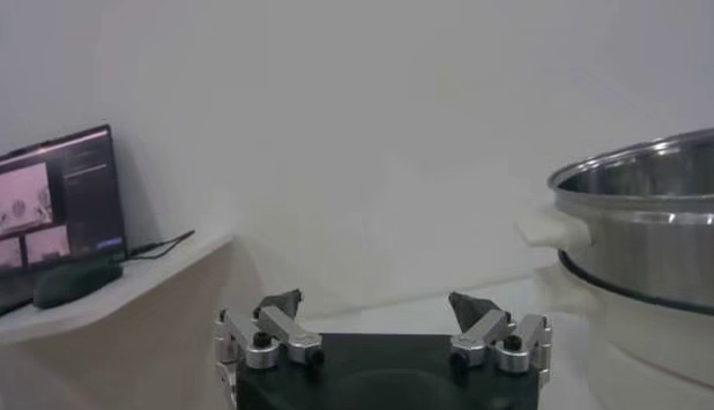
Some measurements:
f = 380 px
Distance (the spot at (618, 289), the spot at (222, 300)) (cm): 68.8
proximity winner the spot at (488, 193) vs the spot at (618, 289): spot at (618, 289)
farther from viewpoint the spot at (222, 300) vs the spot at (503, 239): spot at (222, 300)
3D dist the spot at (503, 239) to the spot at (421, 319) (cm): 20.2
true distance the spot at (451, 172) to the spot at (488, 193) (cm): 7.3
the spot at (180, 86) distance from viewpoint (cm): 71.6
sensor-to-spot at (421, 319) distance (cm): 63.0
